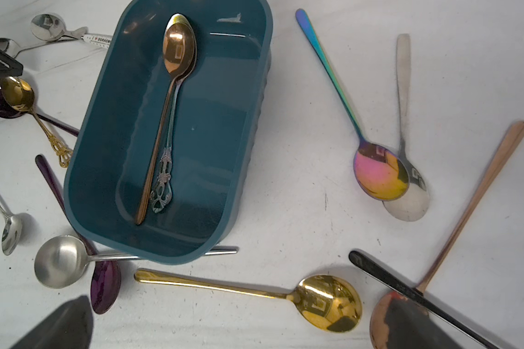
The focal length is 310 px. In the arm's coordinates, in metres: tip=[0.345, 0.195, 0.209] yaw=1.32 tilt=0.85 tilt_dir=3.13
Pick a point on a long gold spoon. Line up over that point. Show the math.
Long gold spoon: pixel (329, 303)
Spot straight below the gripper: (293, 283)
Gap right in the image ≈ 0.030 m
Gap up in the image ≈ -0.011 m
Image right, in the arm's axes = (cos(yaw), sin(yaw)) = (cos(1.32), sin(1.32)) = (0.248, 0.969)
Image up, in the arm's axes = (-sin(yaw), cos(yaw)) = (-0.969, 0.248)
Move = gap right × image right + gap up × image up = 0.030 × (0.248, 0.969) + (-0.011) × (-0.969, 0.248) = (0.018, 0.026) m
Target = tip + move = (0.345, 0.195) + (0.018, 0.026) = (0.363, 0.221) m
Length of the move = √(0.018² + 0.026²) = 0.032 m
Lined up before the move (within 0.02 m)? 0.032 ≥ 0.02, so no
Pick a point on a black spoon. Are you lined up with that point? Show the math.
Black spoon: pixel (478, 334)
Spot straight below the gripper: (293, 283)
Gap right in the image ≈ 0.133 m
Gap up in the image ≈ -0.029 m
Image right, in the arm's axes = (cos(yaw), sin(yaw)) = (cos(1.32), sin(1.32)) = (0.248, 0.969)
Image up, in the arm's axes = (-sin(yaw), cos(yaw)) = (-0.969, 0.248)
Move = gap right × image right + gap up × image up = 0.133 × (0.248, 0.969) + (-0.029) × (-0.969, 0.248) = (0.061, 0.122) m
Target = tip + move = (0.345, 0.195) + (0.061, 0.122) = (0.406, 0.317) m
Length of the move = √(0.061² + 0.122²) = 0.136 m
Lined up (within 0.02 m)? 0.136 ≥ 0.02, so no
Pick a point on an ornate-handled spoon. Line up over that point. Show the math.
Ornate-handled spoon: pixel (163, 185)
Spot straight below the gripper: (293, 283)
Gap right in the image ≈ -0.130 m
Gap up in the image ≈ 0.085 m
Image right, in the arm's axes = (cos(yaw), sin(yaw)) = (cos(1.32), sin(1.32)) = (0.248, 0.969)
Image up, in the arm's axes = (-sin(yaw), cos(yaw)) = (-0.969, 0.248)
Move = gap right × image right + gap up × image up = -0.130 × (0.248, 0.969) + 0.085 × (-0.969, 0.248) = (-0.115, -0.105) m
Target = tip + move = (0.345, 0.195) + (-0.115, -0.105) = (0.230, 0.090) m
Length of the move = √((-0.115)² + (-0.105)²) = 0.156 m
Lined up before the move (within 0.02 m)? 0.156 ≥ 0.02, so no
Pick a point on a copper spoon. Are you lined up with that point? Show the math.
Copper spoon: pixel (178, 51)
Spot straight below the gripper: (293, 283)
Gap right in the image ≈ -0.110 m
Gap up in the image ≈ 0.217 m
Image right, in the arm's axes = (cos(yaw), sin(yaw)) = (cos(1.32), sin(1.32)) = (0.248, 0.969)
Image up, in the arm's axes = (-sin(yaw), cos(yaw)) = (-0.969, 0.248)
Move = gap right × image right + gap up × image up = -0.110 × (0.248, 0.969) + 0.217 × (-0.969, 0.248) = (-0.238, -0.053) m
Target = tip + move = (0.345, 0.195) + (-0.238, -0.053) = (0.107, 0.142) m
Length of the move = √((-0.238)² + (-0.053)²) = 0.244 m
Lined up (within 0.02 m)? 0.244 ≥ 0.02, so no
